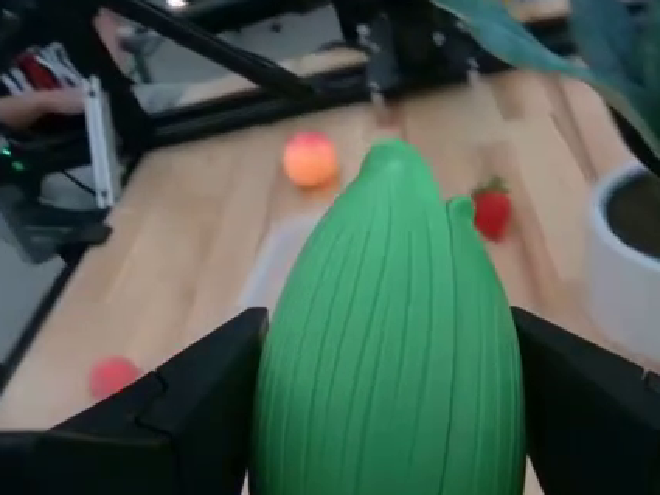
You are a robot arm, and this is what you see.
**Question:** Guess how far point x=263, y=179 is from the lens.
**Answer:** 52.0cm

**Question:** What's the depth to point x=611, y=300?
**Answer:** 26.9cm

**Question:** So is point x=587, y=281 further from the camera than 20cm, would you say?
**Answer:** yes

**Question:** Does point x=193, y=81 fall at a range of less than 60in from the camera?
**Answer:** yes

